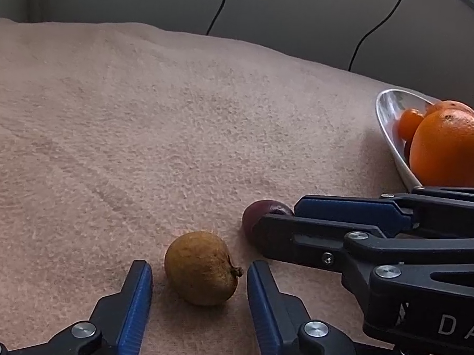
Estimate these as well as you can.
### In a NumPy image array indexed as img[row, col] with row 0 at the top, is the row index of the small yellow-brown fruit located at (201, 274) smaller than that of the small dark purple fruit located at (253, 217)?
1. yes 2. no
2

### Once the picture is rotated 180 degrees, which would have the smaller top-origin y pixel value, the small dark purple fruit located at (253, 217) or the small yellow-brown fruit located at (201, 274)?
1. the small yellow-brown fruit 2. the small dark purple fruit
1

